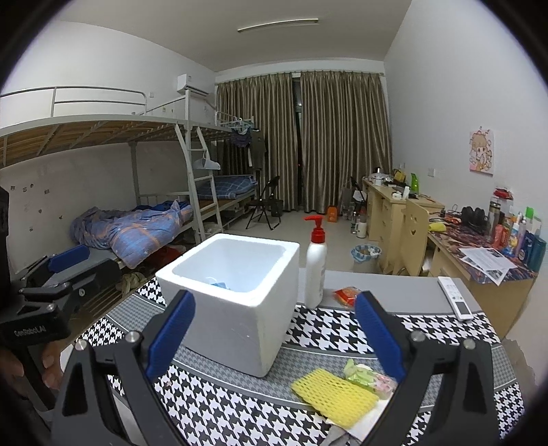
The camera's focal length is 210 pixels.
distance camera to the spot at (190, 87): 270.8 centimeters.
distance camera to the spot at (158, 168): 261.6 centimeters.
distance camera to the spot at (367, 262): 172.3 centimeters.
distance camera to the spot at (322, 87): 307.6 centimeters.
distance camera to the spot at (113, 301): 129.0 centimeters.
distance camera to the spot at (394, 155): 299.6 centimeters.
